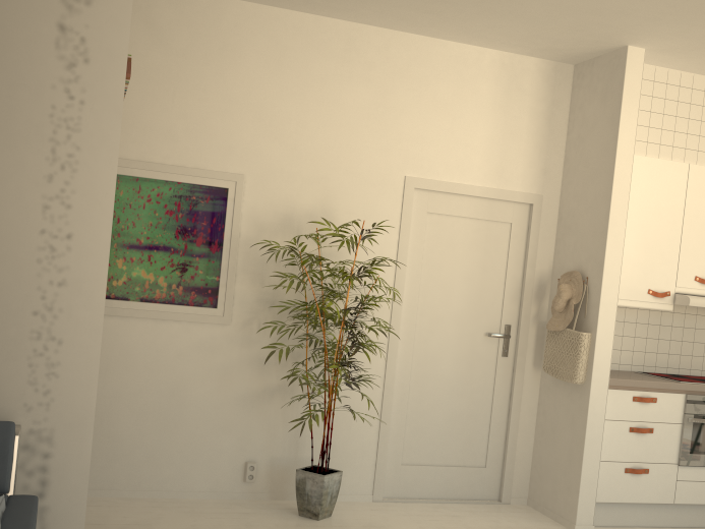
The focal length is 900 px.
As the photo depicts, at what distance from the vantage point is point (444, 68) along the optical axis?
5.64 meters

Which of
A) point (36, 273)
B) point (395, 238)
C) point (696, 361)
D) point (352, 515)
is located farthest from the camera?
point (696, 361)

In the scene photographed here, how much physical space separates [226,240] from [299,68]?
3.62ft

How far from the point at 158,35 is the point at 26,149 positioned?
2031mm

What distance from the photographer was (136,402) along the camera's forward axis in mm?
5149

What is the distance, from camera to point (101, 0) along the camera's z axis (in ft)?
11.1

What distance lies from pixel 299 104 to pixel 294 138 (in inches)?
8.1

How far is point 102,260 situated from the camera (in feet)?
11.1

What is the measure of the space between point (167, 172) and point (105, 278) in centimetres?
185

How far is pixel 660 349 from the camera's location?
6.14 m

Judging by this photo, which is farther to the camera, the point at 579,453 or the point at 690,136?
the point at 690,136

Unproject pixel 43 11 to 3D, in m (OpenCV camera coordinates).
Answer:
(-1.11, -0.91, 3.33)

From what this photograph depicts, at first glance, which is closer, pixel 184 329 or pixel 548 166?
pixel 184 329

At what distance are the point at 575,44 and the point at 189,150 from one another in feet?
7.75

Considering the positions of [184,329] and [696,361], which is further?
[696,361]

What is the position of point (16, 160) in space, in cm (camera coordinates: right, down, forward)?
(-121, -37, 331)

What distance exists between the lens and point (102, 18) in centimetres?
338

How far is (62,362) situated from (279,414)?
2186 millimetres

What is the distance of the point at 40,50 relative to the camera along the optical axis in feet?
10.9

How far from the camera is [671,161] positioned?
5.74m

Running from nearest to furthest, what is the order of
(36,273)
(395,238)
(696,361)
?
1. (36,273)
2. (395,238)
3. (696,361)

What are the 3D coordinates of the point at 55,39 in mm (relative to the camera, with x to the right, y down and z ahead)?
(-1074, -814, 3338)

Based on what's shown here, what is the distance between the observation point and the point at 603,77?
5533mm
